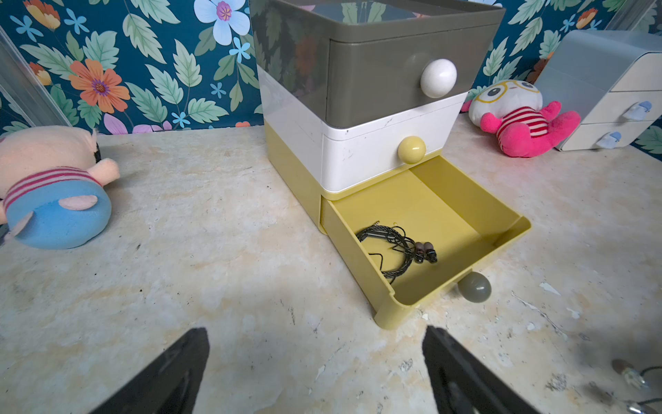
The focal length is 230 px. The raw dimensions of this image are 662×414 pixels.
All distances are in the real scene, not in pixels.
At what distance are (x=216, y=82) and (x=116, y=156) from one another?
22.0 centimetres

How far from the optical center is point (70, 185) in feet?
0.86

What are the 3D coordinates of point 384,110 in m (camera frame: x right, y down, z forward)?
(0.059, -0.084, 0.213)

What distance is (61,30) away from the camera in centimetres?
37.4

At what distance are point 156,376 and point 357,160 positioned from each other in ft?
0.69

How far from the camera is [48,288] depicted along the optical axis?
0.828 ft

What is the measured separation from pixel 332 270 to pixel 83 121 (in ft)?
1.89

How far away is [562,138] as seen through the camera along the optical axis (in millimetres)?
398

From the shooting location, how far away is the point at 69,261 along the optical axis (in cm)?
27.5

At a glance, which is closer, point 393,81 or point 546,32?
point 393,81

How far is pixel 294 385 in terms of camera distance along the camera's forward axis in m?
0.20

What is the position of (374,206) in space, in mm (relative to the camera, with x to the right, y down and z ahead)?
(80, -2, 345)

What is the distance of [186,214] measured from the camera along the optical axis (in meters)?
0.33

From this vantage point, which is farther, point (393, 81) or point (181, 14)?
point (181, 14)

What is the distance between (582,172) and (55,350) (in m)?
0.80

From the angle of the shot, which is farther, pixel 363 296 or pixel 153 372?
pixel 363 296

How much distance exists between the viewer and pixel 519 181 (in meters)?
0.41

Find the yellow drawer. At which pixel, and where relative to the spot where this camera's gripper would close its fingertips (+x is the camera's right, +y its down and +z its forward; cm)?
[441, 208], offset (18.0, -5.0, 24.8)
